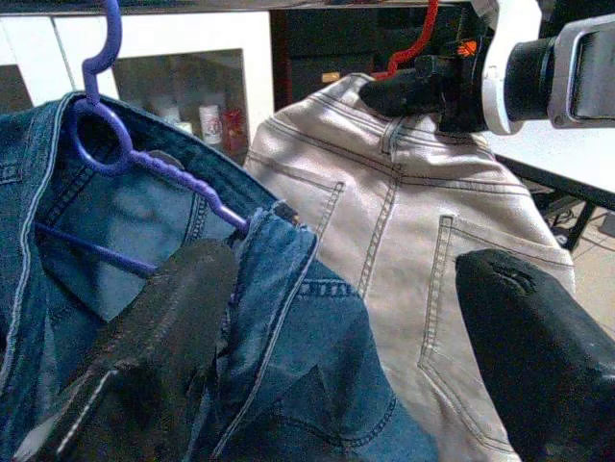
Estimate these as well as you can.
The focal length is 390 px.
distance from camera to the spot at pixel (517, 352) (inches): 2.9
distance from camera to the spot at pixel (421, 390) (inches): 14.7
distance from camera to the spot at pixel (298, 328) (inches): 8.7
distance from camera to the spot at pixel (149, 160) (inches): 7.9
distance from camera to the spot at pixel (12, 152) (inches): 7.9
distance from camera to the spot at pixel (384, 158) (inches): 13.6
